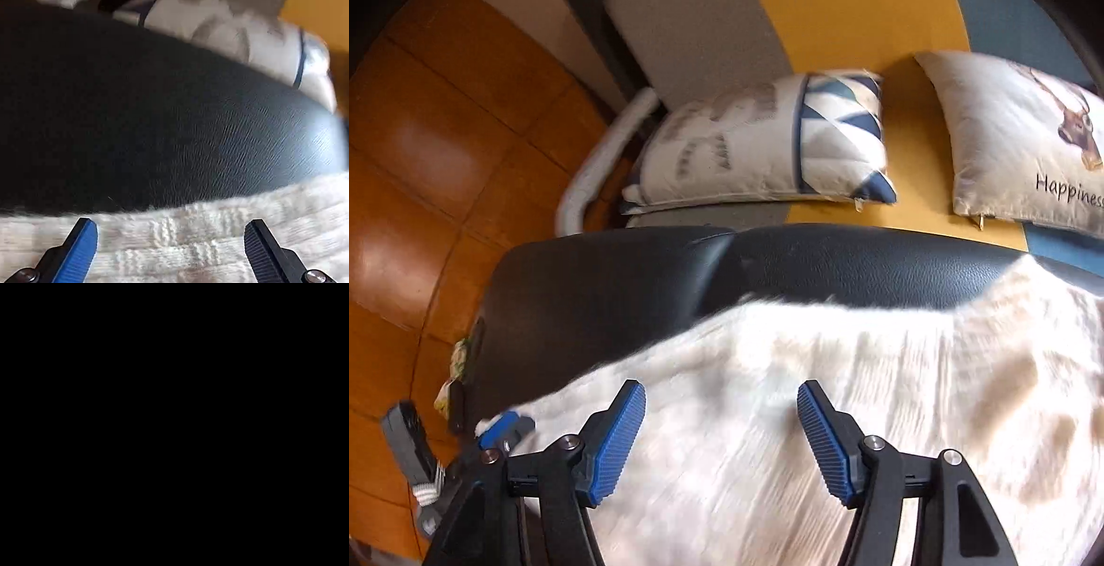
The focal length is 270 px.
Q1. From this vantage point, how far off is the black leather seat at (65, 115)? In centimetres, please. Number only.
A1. 19.6

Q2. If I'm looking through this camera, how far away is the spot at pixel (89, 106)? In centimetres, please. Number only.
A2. 20.5

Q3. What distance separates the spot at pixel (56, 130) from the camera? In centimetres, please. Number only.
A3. 18.6

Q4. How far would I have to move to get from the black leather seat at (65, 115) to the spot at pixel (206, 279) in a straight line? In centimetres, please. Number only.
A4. 15.5

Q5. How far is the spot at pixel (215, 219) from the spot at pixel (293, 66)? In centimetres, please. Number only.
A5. 43.9

